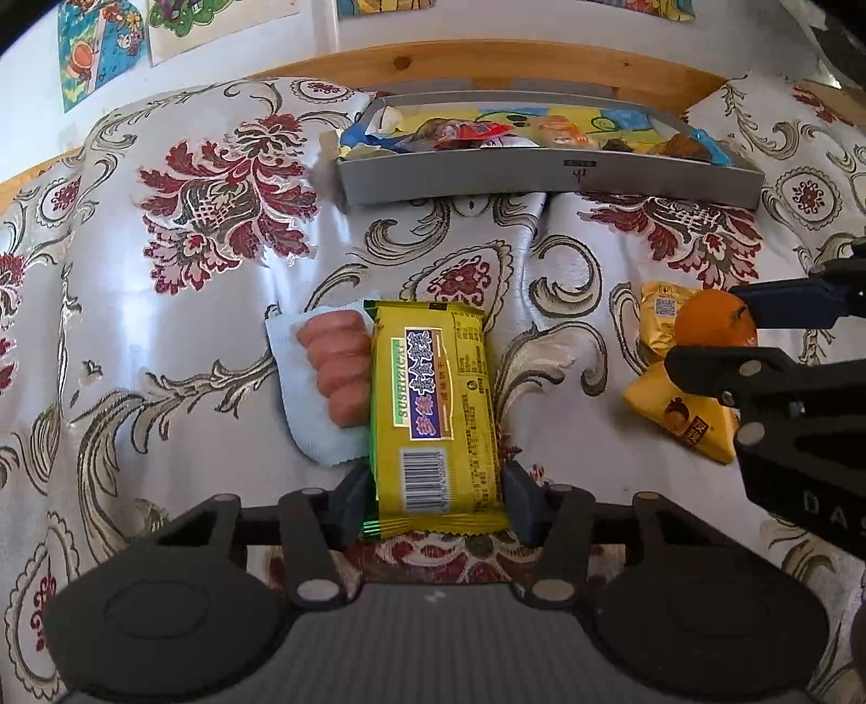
Q1. Is the yellow packet @ (434, 458)'s width under 90 mm?
A1. yes

Q2. Which is closer to where the photo was taken from, the yellow snack bar @ (663, 301) or the orange @ (714, 319)?
A2. the orange

Q3. Which object lies further away from the lens, the yellow packet @ (434, 458) or the grey tray @ (506, 169)?
A3. the grey tray

Q4. From the grey tray @ (506, 169), how far is the yellow packet @ (434, 458)?
A4. 206 mm

